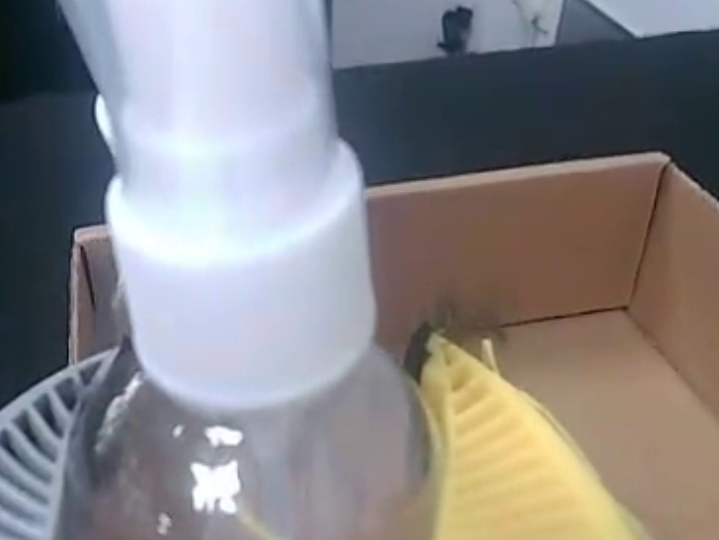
Of the spot at (682, 10) and the spot at (556, 67), the one sitting further away is the spot at (682, 10).
Of the spot at (73, 211) and the spot at (666, 517), the one sitting further away is the spot at (73, 211).
Of the spot at (391, 150) and the spot at (657, 285), the one sitting further away is the spot at (391, 150).
The distance from the camera to the spot at (645, 389) comes out to 10.3 inches.
The spot at (657, 285) and the spot at (391, 150) sit about 4.6 inches from each other.
The Euclidean distance from the spot at (73, 211) to the spot at (645, 389) measures 7.5 inches.
